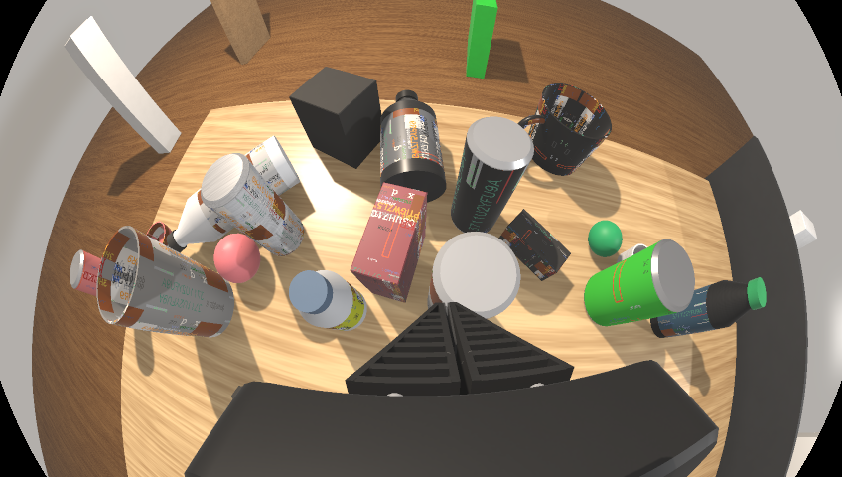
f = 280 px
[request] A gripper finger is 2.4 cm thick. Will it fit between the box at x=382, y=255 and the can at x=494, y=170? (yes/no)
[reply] yes
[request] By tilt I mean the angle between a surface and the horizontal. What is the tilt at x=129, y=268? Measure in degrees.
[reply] 90°
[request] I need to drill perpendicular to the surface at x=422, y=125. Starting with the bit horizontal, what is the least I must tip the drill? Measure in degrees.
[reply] 65°
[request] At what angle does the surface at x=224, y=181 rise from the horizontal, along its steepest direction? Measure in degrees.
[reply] 0°
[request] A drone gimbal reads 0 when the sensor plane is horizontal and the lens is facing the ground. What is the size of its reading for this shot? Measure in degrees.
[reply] 21°
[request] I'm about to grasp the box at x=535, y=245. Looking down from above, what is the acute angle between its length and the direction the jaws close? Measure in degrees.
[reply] 47°
